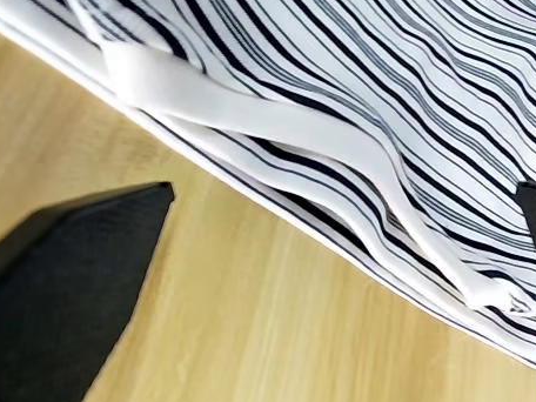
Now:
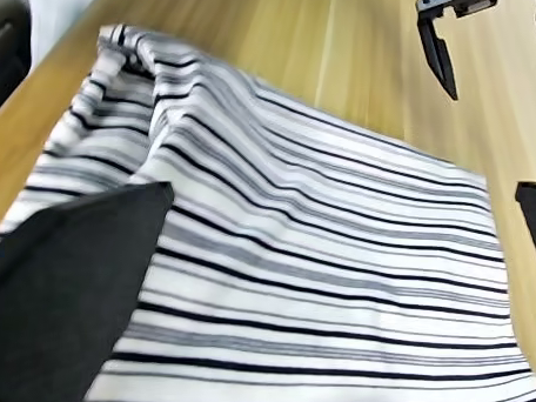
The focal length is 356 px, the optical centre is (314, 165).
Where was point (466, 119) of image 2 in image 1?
out of view
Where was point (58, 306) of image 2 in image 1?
on the gripper
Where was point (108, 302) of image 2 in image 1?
on the gripper
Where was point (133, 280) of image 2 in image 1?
on the gripper
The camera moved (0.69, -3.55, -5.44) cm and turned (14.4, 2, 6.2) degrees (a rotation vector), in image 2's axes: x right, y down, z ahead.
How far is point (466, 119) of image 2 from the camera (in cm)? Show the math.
Same point in image 1: out of view, so can't triangulate
Estimated depth: about 42.1 cm
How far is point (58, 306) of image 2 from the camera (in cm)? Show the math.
Same point in image 1: it moves with the camera, so can't triangulate
Estimated depth: about 6.0 cm
